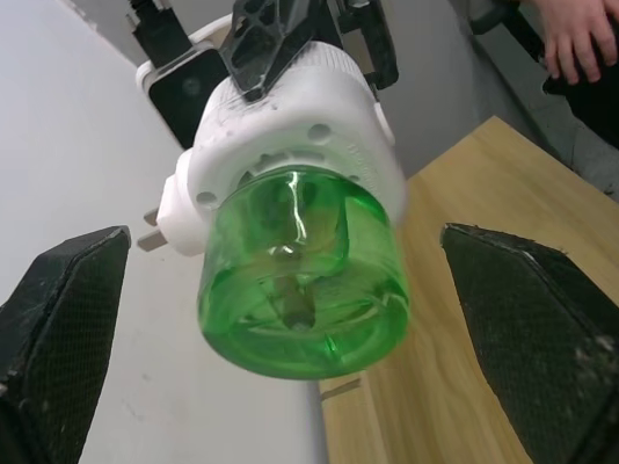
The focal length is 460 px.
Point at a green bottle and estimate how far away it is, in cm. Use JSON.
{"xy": [303, 294], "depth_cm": 9.2}
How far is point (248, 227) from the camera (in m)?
0.10
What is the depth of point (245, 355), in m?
0.10
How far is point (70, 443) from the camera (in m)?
0.07
